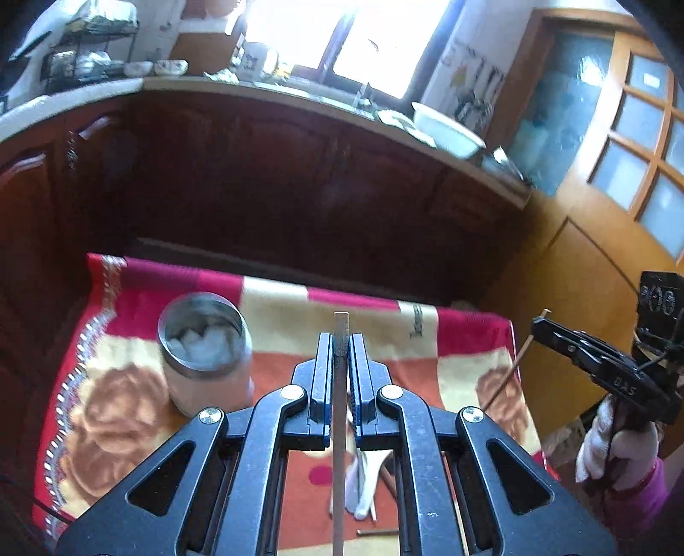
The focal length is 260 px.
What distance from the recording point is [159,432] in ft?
0.697

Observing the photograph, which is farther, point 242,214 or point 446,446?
point 242,214

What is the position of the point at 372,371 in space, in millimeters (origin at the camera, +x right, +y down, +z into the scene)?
(13, 34, 94)

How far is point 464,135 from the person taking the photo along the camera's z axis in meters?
0.877

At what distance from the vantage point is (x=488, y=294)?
1.209 m

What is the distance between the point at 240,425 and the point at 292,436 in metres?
0.017

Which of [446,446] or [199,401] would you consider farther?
[199,401]

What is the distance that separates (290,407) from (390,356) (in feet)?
1.181

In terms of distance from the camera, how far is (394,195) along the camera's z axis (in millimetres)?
993

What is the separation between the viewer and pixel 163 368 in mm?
195

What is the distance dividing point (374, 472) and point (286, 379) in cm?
17.1

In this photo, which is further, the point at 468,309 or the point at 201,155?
the point at 468,309

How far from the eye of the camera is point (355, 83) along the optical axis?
1.154m

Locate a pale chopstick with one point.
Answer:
(340, 428)

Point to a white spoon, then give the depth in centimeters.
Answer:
[364, 488], 24.5 centimeters

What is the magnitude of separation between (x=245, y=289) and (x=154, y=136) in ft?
2.808

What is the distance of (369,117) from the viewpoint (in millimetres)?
777

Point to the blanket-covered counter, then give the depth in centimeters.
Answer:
(278,312), 36.8 centimeters

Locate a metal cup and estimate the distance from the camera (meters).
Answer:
(201, 342), 0.221 meters

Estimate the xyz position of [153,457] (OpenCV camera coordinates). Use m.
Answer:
(-0.050, 0.048, 0.046)

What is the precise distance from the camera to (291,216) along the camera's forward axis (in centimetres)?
102.3
